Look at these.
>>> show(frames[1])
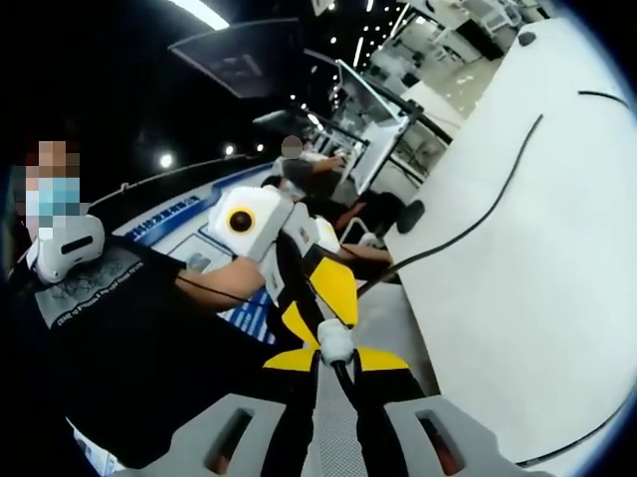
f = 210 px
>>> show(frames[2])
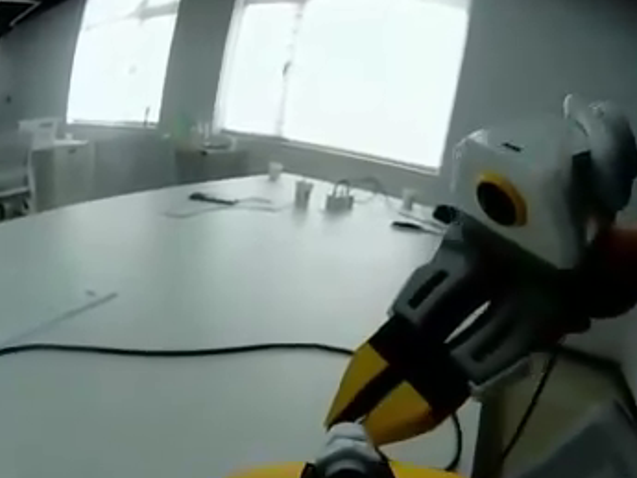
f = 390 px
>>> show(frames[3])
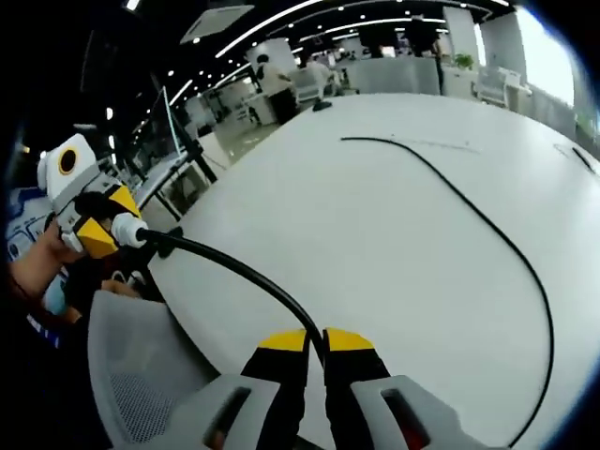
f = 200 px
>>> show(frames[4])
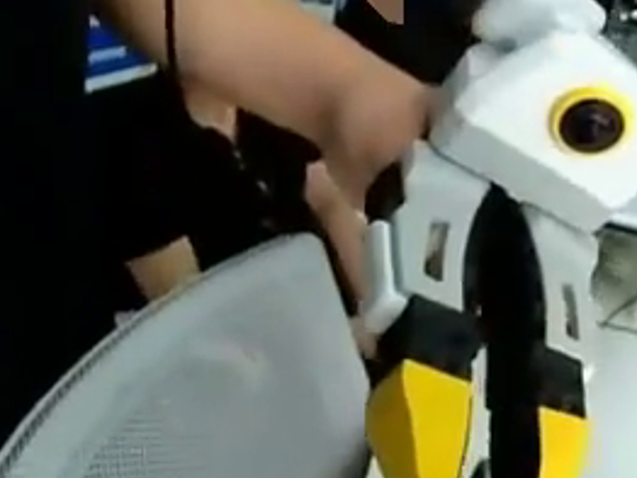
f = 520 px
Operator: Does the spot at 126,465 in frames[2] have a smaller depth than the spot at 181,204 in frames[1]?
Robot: Yep
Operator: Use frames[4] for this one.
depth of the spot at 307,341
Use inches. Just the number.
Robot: 14.2
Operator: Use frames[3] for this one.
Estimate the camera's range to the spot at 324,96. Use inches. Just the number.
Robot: 96.1
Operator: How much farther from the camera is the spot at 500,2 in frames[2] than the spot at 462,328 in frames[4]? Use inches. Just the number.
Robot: 70.7
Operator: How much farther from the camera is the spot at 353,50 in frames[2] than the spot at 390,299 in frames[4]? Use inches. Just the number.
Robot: 91.8
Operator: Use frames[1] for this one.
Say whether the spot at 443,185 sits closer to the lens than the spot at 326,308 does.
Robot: Nope
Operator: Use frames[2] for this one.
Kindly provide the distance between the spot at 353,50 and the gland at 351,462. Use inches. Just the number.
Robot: 108.0
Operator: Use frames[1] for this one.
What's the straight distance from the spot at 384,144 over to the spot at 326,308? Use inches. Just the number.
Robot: 19.2
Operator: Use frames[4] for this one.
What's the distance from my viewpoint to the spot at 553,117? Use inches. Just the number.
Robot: 5.6
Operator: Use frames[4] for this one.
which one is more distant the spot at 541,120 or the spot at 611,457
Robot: spot at 611,457
